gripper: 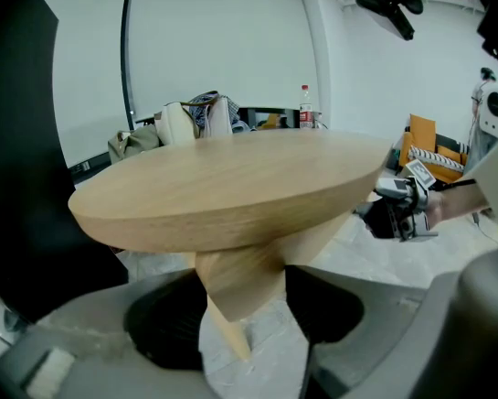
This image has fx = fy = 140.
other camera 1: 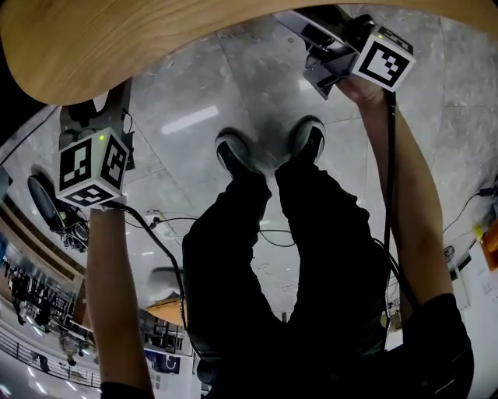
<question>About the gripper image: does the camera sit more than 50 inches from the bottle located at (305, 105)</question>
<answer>No</answer>
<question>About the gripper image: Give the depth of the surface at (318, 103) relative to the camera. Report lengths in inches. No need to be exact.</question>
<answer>48 inches</answer>
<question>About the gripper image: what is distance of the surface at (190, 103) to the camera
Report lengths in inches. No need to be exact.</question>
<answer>21 inches</answer>
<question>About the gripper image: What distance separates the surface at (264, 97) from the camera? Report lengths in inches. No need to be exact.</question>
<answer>37 inches</answer>
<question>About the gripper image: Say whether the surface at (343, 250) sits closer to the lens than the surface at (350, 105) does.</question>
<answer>Yes</answer>
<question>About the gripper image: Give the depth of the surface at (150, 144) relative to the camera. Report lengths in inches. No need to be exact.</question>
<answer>20 inches</answer>
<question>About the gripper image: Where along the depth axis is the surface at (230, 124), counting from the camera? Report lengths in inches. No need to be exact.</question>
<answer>24 inches</answer>
